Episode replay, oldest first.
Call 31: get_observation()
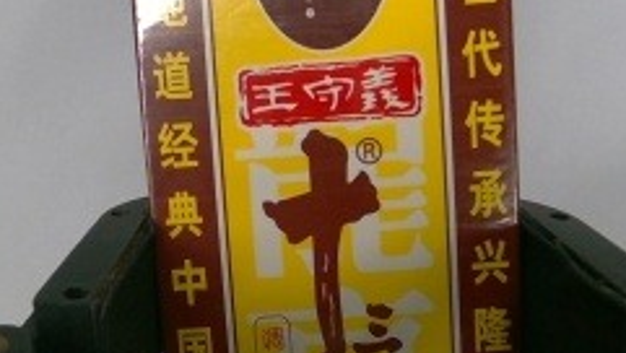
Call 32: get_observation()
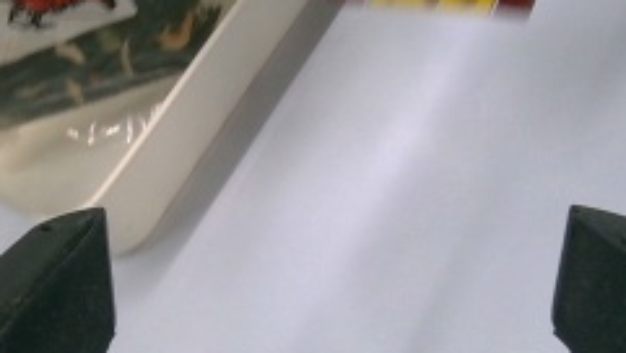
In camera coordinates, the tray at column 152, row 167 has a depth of 9 inches.
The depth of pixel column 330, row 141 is 10 inches.
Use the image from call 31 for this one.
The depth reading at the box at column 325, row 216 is 3 inches.
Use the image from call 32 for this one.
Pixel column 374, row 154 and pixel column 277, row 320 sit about 3 inches from each other.
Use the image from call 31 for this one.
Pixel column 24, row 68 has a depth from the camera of 7 inches.
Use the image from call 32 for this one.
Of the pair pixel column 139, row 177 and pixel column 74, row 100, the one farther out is pixel column 74, row 100.
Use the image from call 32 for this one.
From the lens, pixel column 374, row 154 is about 10 inches away.
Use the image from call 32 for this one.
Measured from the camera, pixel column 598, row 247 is 3 inches away.
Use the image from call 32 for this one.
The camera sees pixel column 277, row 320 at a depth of 9 inches.
